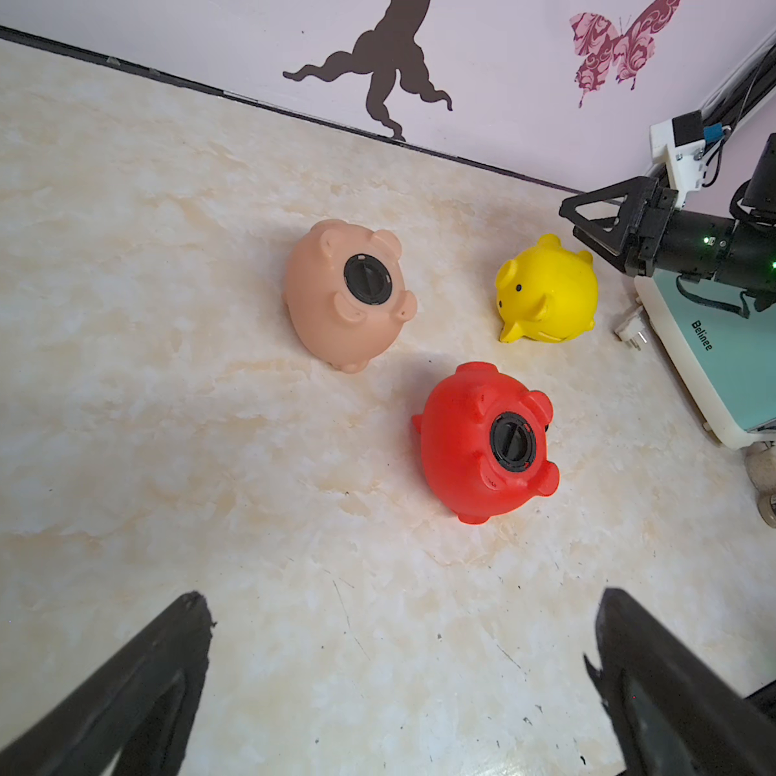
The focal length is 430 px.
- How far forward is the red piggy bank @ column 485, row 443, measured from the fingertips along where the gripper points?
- 7.9 in ahead.
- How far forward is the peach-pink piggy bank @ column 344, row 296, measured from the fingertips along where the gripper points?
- 10.3 in ahead.
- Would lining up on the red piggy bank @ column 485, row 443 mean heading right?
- Yep.
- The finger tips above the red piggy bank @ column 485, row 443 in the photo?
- Nope.
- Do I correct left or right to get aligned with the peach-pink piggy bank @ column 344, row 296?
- My answer: left.
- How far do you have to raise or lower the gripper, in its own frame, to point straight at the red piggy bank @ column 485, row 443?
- Go 4.0 in down.
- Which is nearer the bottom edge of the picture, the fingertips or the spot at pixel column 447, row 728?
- The spot at pixel column 447, row 728 is closer to the bottom edge than the fingertips.
